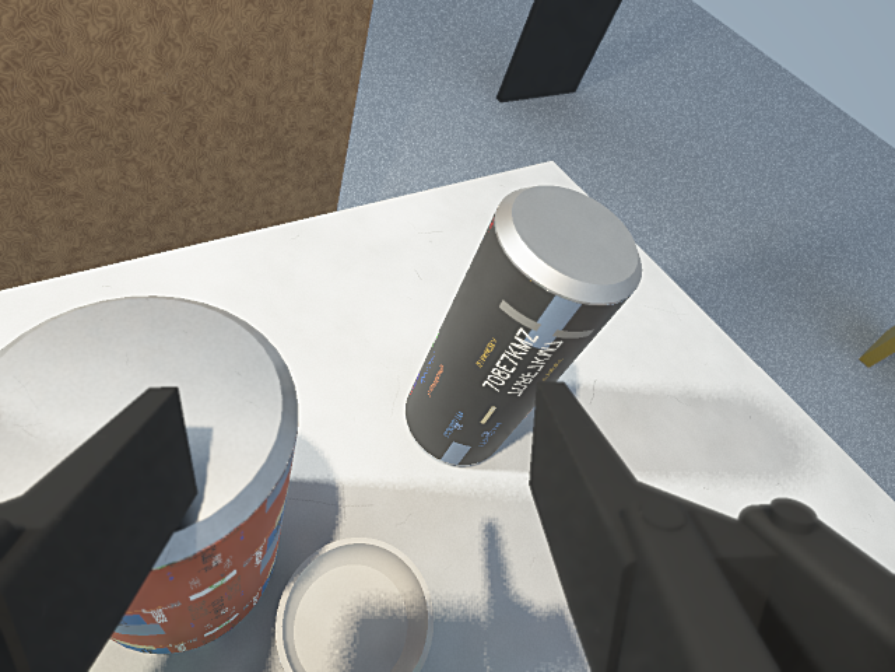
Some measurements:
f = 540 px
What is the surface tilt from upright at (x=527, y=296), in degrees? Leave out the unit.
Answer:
0
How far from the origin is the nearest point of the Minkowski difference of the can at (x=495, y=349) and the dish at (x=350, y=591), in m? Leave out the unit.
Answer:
0.05
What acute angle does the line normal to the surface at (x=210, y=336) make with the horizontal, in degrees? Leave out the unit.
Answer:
90
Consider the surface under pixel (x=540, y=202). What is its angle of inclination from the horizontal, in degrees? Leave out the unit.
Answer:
0
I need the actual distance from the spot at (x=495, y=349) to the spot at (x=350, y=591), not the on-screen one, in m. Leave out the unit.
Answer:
0.11
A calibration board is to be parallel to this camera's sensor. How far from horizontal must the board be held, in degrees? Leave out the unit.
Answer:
40
